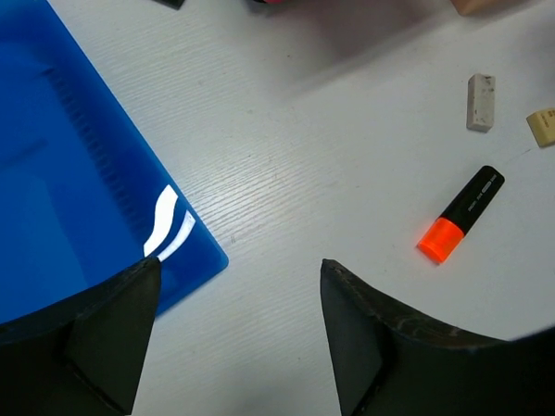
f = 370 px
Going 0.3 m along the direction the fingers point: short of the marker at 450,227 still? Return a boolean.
False

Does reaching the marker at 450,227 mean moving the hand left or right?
Right

